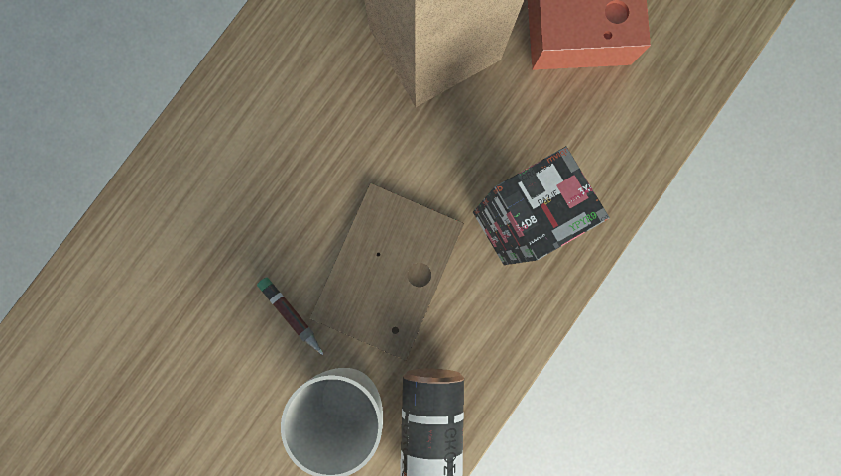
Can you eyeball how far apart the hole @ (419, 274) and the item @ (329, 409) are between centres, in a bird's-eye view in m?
approx. 0.16 m
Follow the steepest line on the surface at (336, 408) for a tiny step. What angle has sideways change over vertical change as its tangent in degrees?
approx. 90 deg
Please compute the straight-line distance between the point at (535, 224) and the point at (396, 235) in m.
approx. 0.21 m
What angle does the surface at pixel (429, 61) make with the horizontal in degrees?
approx. 90 deg
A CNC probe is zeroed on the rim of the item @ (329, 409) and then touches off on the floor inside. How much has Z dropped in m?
approx. 0.12 m
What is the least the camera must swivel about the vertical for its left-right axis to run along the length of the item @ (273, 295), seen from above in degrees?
approx. 50 deg
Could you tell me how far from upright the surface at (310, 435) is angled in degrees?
approx. 6 deg
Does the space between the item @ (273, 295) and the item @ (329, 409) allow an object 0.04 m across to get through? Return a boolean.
false
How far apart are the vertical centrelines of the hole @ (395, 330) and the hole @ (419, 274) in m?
approx. 0.07 m
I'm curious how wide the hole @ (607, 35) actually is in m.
approx. 0.01 m
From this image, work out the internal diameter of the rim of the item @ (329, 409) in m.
approx. 0.08 m
